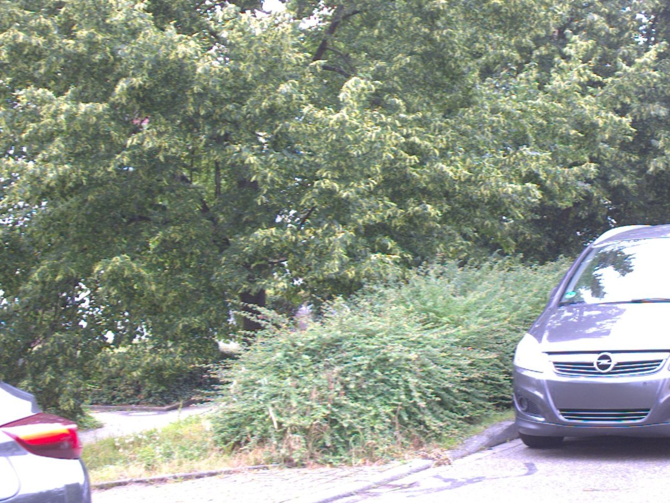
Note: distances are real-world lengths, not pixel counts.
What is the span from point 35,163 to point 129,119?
1.04 meters

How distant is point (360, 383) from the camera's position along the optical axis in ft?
38.5

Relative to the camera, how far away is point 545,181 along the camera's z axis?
17720 millimetres

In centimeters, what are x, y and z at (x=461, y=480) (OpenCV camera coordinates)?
(83, 150, 1052)

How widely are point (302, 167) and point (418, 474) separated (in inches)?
175

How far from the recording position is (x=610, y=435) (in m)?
10.7

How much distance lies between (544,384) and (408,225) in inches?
171

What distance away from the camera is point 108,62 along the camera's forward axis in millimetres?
14235

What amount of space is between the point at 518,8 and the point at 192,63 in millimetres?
3284

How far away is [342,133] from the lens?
14078mm

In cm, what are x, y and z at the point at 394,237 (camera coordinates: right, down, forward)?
(58, -13, 1550)

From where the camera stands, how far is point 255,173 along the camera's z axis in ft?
54.5

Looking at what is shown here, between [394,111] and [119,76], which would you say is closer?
[119,76]

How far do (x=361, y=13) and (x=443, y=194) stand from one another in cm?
250

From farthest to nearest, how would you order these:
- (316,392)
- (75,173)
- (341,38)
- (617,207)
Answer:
1. (617,207)
2. (341,38)
3. (75,173)
4. (316,392)

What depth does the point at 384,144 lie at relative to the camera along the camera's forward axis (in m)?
14.1

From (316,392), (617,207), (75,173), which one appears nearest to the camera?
(316,392)

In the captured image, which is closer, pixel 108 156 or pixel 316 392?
pixel 316 392

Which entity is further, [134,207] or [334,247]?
[134,207]

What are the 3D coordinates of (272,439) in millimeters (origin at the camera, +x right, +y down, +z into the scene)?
(-453, 1353, 11568)

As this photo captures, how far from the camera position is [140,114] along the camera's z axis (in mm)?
14660

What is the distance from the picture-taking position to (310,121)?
15.3 metres

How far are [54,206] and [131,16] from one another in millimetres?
1964
